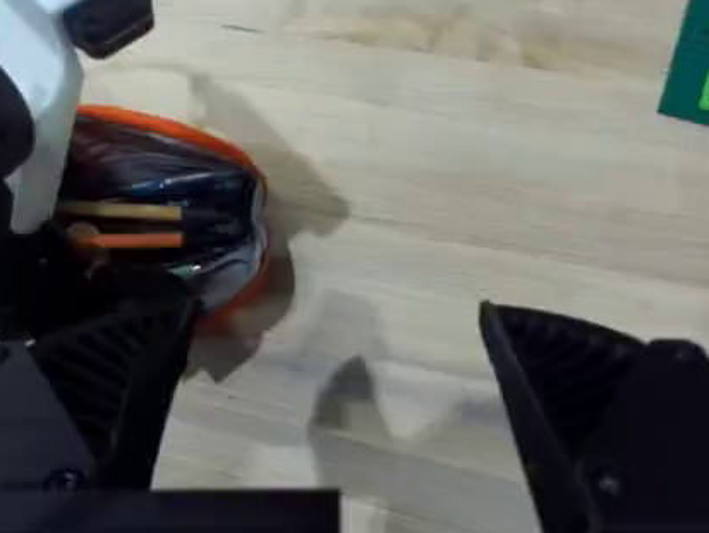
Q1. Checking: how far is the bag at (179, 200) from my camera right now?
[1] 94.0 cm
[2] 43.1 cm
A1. [2] 43.1 cm

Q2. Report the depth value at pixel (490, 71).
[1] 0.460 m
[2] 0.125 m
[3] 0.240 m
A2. [1] 0.460 m

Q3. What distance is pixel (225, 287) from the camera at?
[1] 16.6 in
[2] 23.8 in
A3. [1] 16.6 in

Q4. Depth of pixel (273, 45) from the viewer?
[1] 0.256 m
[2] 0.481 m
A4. [2] 0.481 m

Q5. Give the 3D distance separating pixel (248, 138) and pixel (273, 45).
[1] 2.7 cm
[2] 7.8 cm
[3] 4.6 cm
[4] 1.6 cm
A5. [2] 7.8 cm

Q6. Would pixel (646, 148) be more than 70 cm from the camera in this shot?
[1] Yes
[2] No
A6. [2] No

